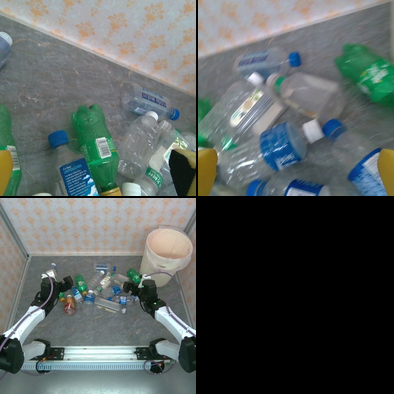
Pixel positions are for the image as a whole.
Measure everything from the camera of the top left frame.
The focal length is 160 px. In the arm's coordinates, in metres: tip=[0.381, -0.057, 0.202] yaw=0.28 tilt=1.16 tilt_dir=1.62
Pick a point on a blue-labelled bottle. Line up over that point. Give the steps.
Blue-labelled bottle: at (72, 173)
Going straight down, the gripper lands at: (30, 194)
Gap right in the image ~ 0.042 m
Gap up in the image ~ 0.021 m
Image right, in the arm's axes = (cos(yaw), sin(yaw)) = (cos(0.28), sin(0.28)) = (0.961, 0.276)
Image up, in the arm's axes = (-sin(yaw), cos(yaw)) = (-0.276, 0.961)
Move = gap right * image right + gap up * image up = 0.042 * (0.961, 0.276) + 0.021 * (-0.276, 0.961) = (0.035, 0.032) m
Goal = tip + move = (0.381, -0.057) + (0.035, 0.032) = (0.416, -0.025) m
Distance to move = sqrt(0.035**2 + 0.032**2) = 0.047 m
Lined up before moving (within 0.02 m)? 0.047 >= 0.02, so no
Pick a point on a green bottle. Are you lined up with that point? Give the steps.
Green bottle: at (97, 149)
Going straight down, the gripper lands at: (30, 194)
Gap right in the image ~ 0.079 m
Gap up in the image ~ 0.058 m
Image right, in the arm's axes = (cos(yaw), sin(yaw)) = (cos(0.28), sin(0.28)) = (0.961, 0.276)
Image up, in the arm's axes = (-sin(yaw), cos(yaw)) = (-0.276, 0.961)
Move = gap right * image right + gap up * image up = 0.079 * (0.961, 0.276) + 0.058 * (-0.276, 0.961) = (0.060, 0.078) m
Goal = tip + move = (0.381, -0.057) + (0.060, 0.078) = (0.441, 0.021) m
Distance to move = sqrt(0.060**2 + 0.078**2) = 0.098 m
Lined up (within 0.02 m)? 0.098 >= 0.02, so no
